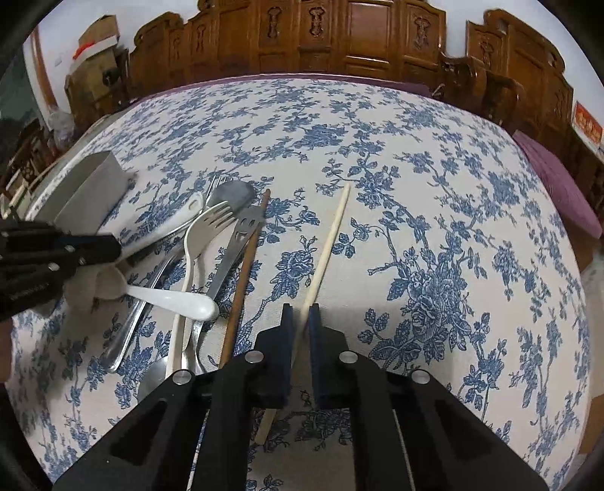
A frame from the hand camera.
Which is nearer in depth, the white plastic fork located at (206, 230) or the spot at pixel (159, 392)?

The spot at pixel (159, 392)

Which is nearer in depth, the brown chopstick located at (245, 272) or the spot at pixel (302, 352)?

The spot at pixel (302, 352)

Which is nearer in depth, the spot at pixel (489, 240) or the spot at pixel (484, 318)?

The spot at pixel (484, 318)

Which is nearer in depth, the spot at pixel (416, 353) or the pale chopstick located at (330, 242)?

The spot at pixel (416, 353)

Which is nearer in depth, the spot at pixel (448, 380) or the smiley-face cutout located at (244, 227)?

The spot at pixel (448, 380)

